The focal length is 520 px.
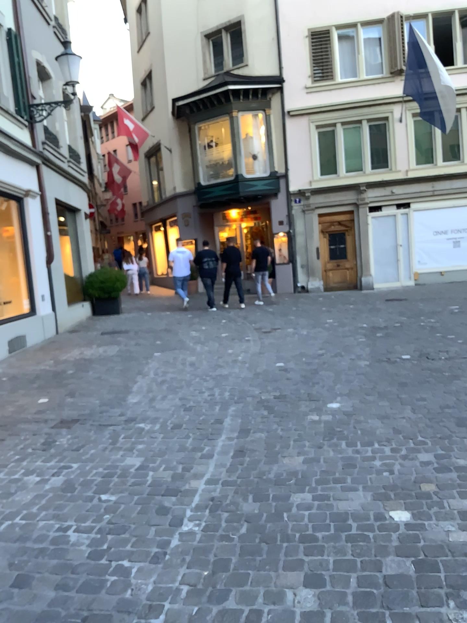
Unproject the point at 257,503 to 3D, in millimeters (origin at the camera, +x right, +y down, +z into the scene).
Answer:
(128, 1004, 2643)

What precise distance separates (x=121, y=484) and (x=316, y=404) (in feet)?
5.84

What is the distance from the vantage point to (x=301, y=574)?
204 cm

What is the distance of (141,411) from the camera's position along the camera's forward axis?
4406 mm

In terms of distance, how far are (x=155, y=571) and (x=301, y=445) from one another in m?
1.43

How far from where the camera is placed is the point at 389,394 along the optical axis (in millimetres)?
4199

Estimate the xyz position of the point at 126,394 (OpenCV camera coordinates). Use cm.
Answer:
(-100, 85, 497)

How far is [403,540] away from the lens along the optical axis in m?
2.19

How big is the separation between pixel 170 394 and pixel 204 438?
4.23 feet

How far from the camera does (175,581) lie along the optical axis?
6.86 ft

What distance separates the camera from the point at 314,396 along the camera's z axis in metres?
4.41

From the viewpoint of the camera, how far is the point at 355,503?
2533 millimetres

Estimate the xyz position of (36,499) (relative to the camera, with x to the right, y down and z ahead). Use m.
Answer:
(-1.09, 1.08, 2.91)

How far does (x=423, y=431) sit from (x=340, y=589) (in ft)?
5.44

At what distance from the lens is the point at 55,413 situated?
175 inches

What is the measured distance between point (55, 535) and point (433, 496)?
71.8 inches

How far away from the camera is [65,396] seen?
498 cm
